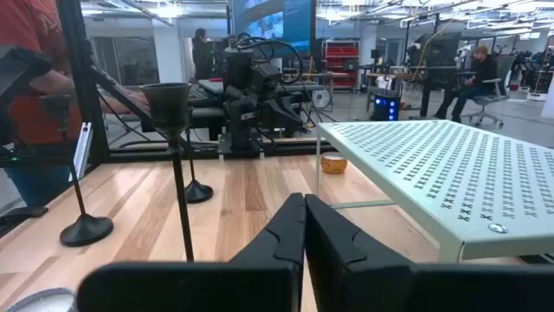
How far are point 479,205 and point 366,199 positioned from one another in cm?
33.4

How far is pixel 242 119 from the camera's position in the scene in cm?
53.9

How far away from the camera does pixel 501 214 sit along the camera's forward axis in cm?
18.0

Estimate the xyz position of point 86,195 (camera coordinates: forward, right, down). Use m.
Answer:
(0.539, -0.366, 0.073)

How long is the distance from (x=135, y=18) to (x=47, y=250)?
5144 millimetres

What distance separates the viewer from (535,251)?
0.518 ft

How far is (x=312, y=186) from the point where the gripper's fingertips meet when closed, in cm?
47.4

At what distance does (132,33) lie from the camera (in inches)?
179.60

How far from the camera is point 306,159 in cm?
73.5

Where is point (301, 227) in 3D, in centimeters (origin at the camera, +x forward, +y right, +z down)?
(7.6, 0.7, 1.9)

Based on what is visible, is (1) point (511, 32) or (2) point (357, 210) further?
(1) point (511, 32)

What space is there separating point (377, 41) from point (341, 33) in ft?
2.08

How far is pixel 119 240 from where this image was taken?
40.4 cm

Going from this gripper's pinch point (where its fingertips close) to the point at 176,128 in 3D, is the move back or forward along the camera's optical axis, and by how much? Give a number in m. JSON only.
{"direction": "forward", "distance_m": 0.072}

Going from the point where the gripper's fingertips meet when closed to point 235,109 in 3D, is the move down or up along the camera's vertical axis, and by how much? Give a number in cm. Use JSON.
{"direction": "up", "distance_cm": 10.9}

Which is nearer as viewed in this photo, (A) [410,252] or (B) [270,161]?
(A) [410,252]

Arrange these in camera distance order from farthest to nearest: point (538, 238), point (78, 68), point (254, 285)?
point (78, 68) → point (538, 238) → point (254, 285)

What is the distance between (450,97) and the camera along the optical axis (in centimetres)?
427.1

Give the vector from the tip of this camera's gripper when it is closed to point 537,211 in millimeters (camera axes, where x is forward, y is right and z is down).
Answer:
(74, 161, 17)

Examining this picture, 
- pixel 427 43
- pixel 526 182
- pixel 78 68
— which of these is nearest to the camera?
pixel 526 182

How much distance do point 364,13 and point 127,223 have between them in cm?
523.3

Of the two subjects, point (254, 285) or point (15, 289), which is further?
point (15, 289)

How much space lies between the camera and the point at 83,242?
0.39 meters

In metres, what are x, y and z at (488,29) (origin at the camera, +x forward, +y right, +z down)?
(4.448, 3.383, -2.033)

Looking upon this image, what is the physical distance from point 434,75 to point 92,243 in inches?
193.30

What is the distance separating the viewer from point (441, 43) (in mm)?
4116

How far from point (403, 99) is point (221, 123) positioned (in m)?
4.46
